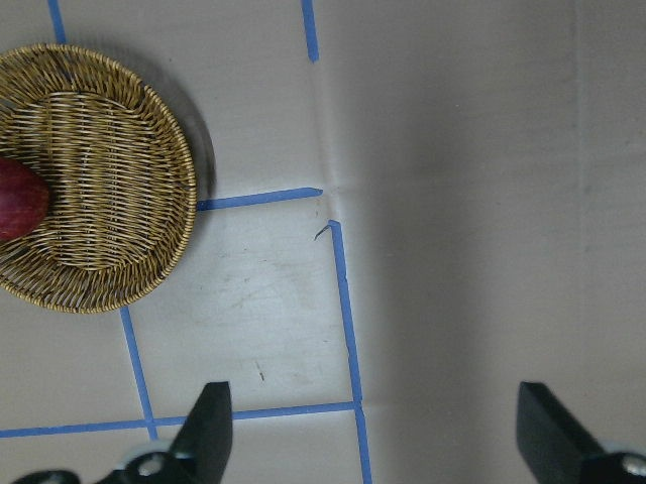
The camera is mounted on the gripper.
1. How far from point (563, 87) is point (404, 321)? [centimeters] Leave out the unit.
27
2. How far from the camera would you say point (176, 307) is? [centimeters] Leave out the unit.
50
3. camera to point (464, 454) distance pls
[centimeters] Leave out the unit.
52
